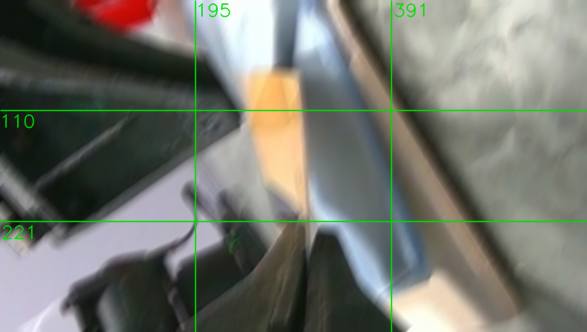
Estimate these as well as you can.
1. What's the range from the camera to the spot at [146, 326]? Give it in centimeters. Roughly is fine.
Roughly 50 centimeters
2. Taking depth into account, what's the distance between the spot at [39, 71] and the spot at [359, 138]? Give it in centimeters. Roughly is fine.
Roughly 14 centimeters
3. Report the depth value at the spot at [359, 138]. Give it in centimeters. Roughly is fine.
Roughly 13 centimeters
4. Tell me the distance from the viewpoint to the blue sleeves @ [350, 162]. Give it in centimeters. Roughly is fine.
Roughly 14 centimeters
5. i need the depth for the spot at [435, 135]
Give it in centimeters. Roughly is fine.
Roughly 12 centimeters
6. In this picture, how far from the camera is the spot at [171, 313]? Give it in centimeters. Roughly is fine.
Roughly 51 centimeters
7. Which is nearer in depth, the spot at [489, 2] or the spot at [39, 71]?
The spot at [489, 2]
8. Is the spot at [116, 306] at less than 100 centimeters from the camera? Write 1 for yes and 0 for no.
1
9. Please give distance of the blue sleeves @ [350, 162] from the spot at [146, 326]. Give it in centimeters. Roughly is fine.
Roughly 40 centimeters
